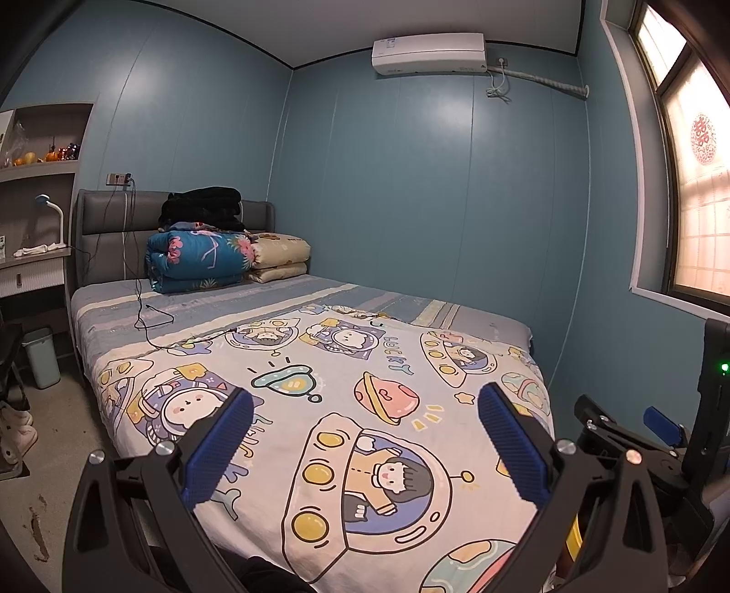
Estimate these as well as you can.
(1) For this image, determine the depth of the spot at (538, 338). In m, please. Use a full sentence.
Solution: From the lens, the spot at (538, 338) is about 1.61 metres away.
(2) What's the z-distance of the spot at (447, 534) from the camera in m? Use a full sentence.
Solution: By my estimate, the spot at (447, 534) is 0.26 metres from the camera.
(3) What's the range from the camera to the spot at (356, 74) in m? Use a full sentence.
Solution: The estimated depth of the spot at (356, 74) from the camera is 1.83 metres.
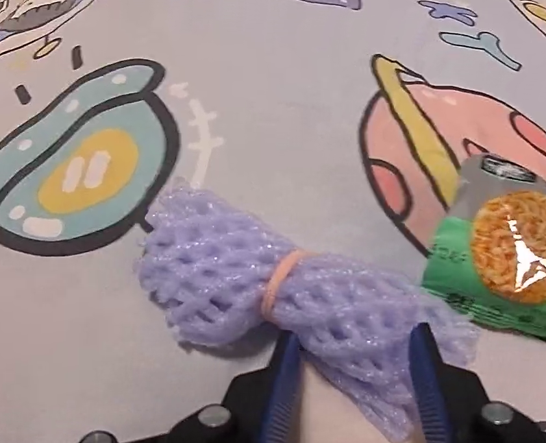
(4) For this image, determine the depth of the spot at (487, 71). In m, please. Use a full sentence.
Solution: From the lens, the spot at (487, 71) is about 0.25 metres away.
(5) What's the z-distance of the spot at (463, 306) from the camera in m? Use a full sentence.
Solution: By my estimate, the spot at (463, 306) is 0.14 metres from the camera.
(6) What's the range from the camera to the spot at (102, 266) in m? Use a full sentence.
Solution: The estimated depth of the spot at (102, 266) from the camera is 0.16 metres.
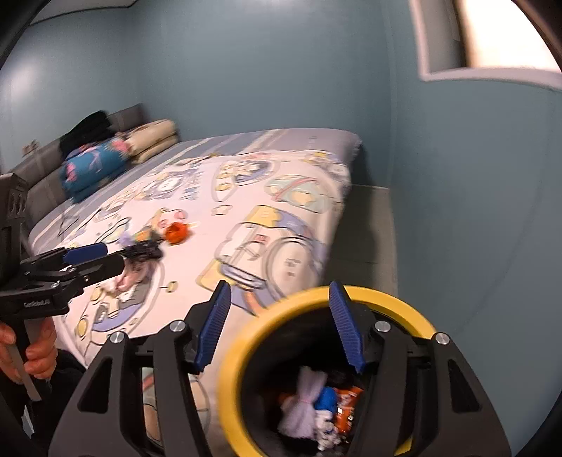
(7) For this image, determine the depth of the spot at (289, 146). In m, please. Use a full sentence.
Solution: From the lens, the spot at (289, 146) is about 1.13 metres away.
(8) What's the z-distance of the spot at (353, 325) from the camera in m? Use a full sentence.
Solution: By my estimate, the spot at (353, 325) is 0.08 metres from the camera.
(9) What's the range from the camera to the spot at (403, 162) in m? Use a full sentence.
Solution: The estimated depth of the spot at (403, 162) from the camera is 1.03 metres.
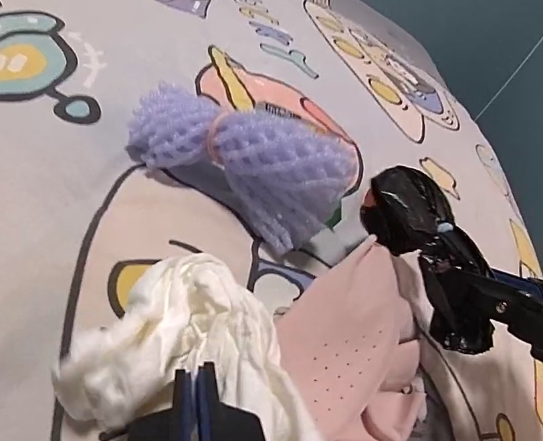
(10) For this image, determine the depth of the spot at (434, 162). In m, please. Use a full sentence.
Solution: From the lens, the spot at (434, 162) is about 0.42 metres away.
(11) What's the z-distance of the spot at (505, 190) from the camera in m? Use a full sentence.
Solution: By my estimate, the spot at (505, 190) is 0.49 metres from the camera.
(12) What's the range from the camera to the spot at (96, 51) in m? Use a full sentence.
Solution: The estimated depth of the spot at (96, 51) from the camera is 0.28 metres.
